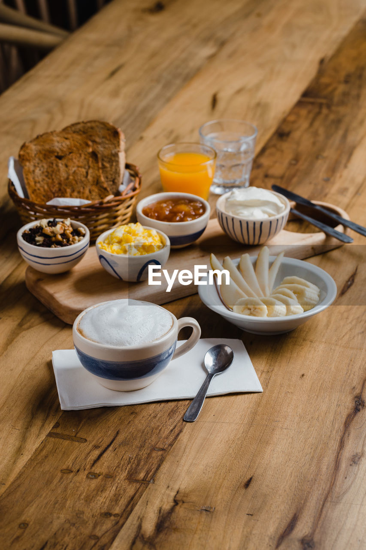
Which is farther out, the slice of toast near (x=62, y=168) or the spot at pixel (x=228, y=376)? Answer in a sentence.
Answer: For the slice of toast near (x=62, y=168) versus the spot at pixel (x=228, y=376), the deeper object is the slice of toast near (x=62, y=168).
distance from camera to the cappuccino cup? Answer in a sentence.
Answer: The camera is separated from the cappuccino cup by 756 mm.
Depth of the white paper napkin from the viewer? Answer in a sentence.
Answer: The distance between the camera and the white paper napkin comes out to 798 mm.
What's the distance from my viewpoint to the white bowl of fruit near (x=267, y=291)? Answer in a sentence.
Answer: The white bowl of fruit near (x=267, y=291) appears at a camera distance of 865 mm.
How far is the wicker bread basket from where the picture was taken? Answer in a sentence.
Answer: The wicker bread basket is at a depth of 976 mm.
When you look at this picture and think about how far things are from the camera, which would you say is nearer, the spot at pixel (x=278, y=457) or the spot at pixel (x=288, y=142)? Answer in a sentence.
Answer: Checking the spot at pixel (x=278, y=457) against the spot at pixel (x=288, y=142), the one with less depth is the spot at pixel (x=278, y=457).
